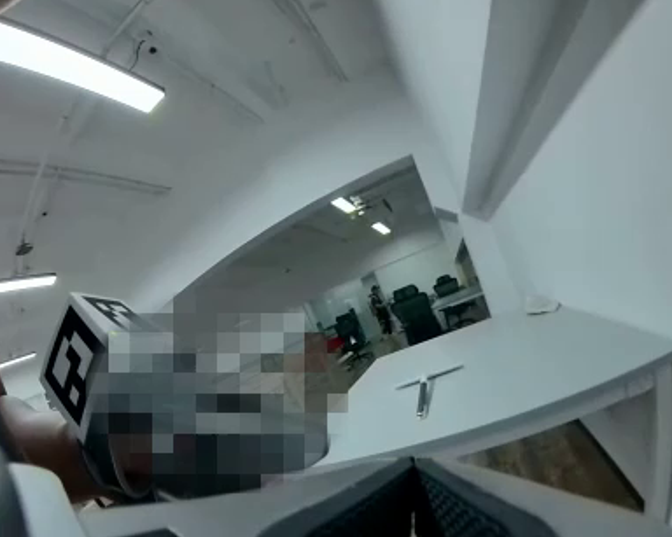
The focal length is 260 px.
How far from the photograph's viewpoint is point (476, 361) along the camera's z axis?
0.740m

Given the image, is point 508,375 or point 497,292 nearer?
point 508,375

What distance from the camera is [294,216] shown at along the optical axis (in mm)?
2690

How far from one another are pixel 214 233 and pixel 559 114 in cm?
316.2

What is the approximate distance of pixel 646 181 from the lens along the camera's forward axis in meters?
0.276

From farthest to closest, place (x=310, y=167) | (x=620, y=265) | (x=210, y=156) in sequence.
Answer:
1. (x=210, y=156)
2. (x=310, y=167)
3. (x=620, y=265)

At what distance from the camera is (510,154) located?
0.905m

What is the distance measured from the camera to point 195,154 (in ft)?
10.139

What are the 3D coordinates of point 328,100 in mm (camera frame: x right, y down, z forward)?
(-146, -1615, 2522)

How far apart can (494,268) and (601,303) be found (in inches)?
50.19

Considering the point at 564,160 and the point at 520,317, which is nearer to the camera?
the point at 564,160

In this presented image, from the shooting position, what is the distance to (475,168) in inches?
43.62

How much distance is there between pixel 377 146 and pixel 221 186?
5.692 ft

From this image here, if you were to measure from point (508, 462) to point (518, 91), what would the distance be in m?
1.672

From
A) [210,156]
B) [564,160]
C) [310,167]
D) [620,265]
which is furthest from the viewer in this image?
[210,156]

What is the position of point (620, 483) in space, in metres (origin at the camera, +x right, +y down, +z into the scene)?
(1.104, 0.839, 0.427)

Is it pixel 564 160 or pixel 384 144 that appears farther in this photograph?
pixel 384 144

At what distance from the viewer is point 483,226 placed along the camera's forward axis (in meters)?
1.812

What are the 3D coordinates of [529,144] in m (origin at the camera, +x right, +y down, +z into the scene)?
(0.591, -0.448, 0.711)

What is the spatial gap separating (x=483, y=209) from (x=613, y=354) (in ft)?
5.183

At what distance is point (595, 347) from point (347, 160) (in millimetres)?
2362

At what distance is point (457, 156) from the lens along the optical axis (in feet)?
4.011

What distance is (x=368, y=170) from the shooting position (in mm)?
2340
